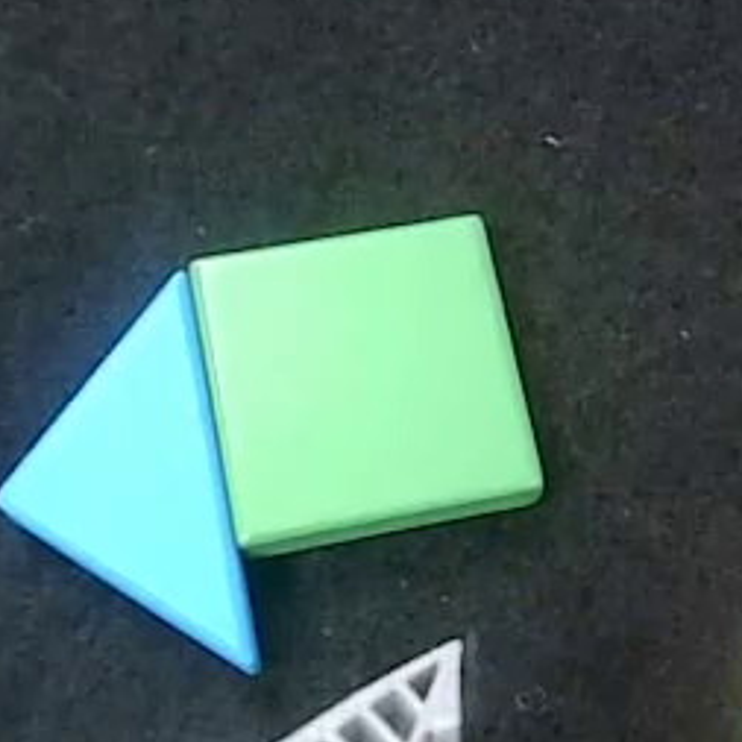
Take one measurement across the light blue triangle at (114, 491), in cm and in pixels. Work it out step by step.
True size ≈ 2.3 cm
Edge pixels: (5, 512), (222, 472)
Size in pixels = sqrt((222 - 5)^2 + (512 - 472)^2) = 221 px
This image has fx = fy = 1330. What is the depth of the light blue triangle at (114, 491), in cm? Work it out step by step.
Distance from the camera = focal length * true size / size in pixels = 1330 * 2.3 / 221 = 13.8 cm
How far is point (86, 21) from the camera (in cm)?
16.9
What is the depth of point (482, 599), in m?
0.157
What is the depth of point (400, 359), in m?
0.154
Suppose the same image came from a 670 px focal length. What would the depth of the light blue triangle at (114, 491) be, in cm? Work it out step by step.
Distance from the camera = focal length * true size / size in pixels = 670 * 2.3 / 221 = 7.0 cm
